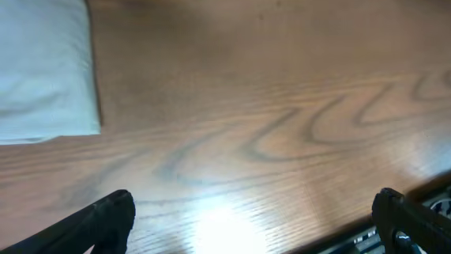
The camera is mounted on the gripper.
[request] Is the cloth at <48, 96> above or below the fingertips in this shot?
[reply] The cloth at <48, 96> appears above the fingertips in the shot.
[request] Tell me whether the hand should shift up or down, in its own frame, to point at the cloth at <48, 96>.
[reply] Move the gripper down.
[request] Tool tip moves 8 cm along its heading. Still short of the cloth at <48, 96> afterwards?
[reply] Yes.
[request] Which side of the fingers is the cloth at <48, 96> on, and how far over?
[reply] Just about 21.1 cm to the left.
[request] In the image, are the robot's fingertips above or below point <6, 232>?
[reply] The robot's fingertips appear above point <6, 232> in the image.
